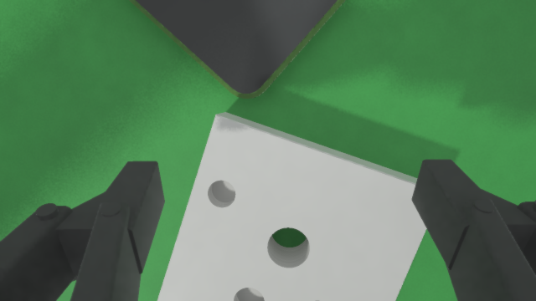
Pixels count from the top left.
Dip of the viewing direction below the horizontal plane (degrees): 81
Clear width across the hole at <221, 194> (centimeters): 1.1
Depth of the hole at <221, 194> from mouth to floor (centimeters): 0.7
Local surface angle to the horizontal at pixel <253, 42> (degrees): 0
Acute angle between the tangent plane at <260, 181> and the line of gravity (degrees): 90
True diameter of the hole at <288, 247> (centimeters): 1.7
